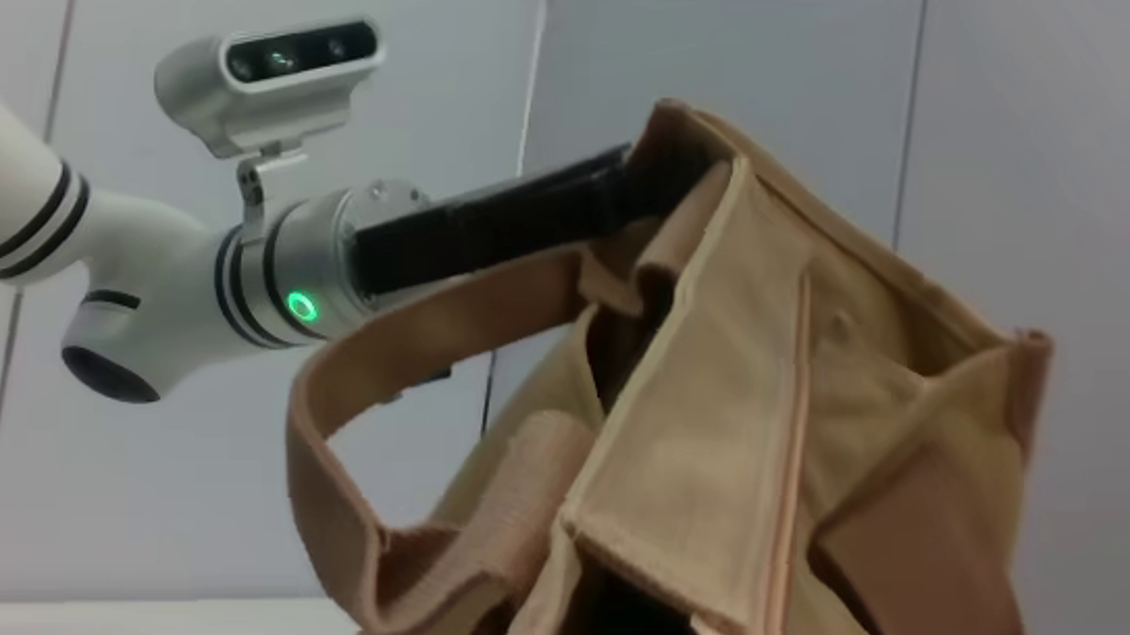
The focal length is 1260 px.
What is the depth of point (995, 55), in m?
0.767
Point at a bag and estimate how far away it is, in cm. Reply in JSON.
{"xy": [748, 490], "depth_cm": 27.1}
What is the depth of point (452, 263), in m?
0.399
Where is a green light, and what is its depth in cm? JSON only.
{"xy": [300, 302], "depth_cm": 46.2}
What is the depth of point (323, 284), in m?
0.448
